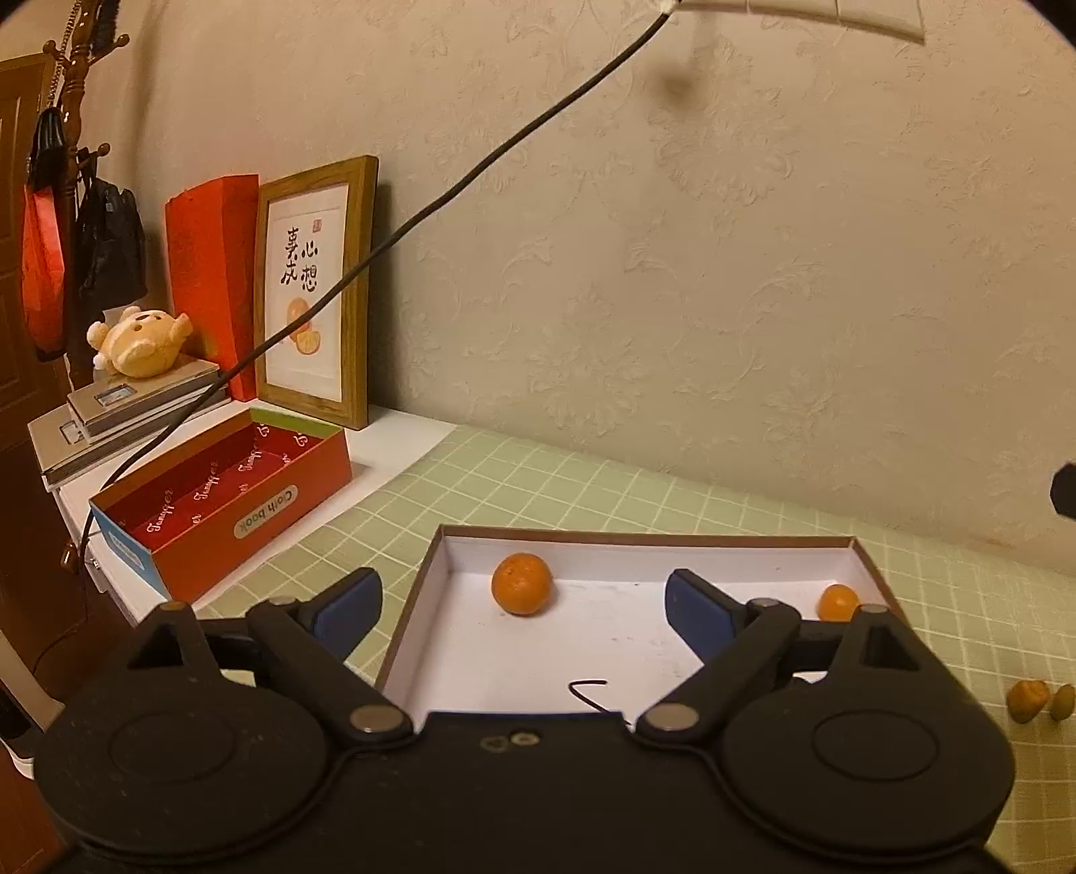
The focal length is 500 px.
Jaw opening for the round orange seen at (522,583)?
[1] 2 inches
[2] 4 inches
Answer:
1
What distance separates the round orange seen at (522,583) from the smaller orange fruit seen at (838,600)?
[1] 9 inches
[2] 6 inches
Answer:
1
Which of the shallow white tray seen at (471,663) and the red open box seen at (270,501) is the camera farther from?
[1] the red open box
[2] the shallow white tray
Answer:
1
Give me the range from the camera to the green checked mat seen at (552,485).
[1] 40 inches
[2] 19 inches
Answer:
2
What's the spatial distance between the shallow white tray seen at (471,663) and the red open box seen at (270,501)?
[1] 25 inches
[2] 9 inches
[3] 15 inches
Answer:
2
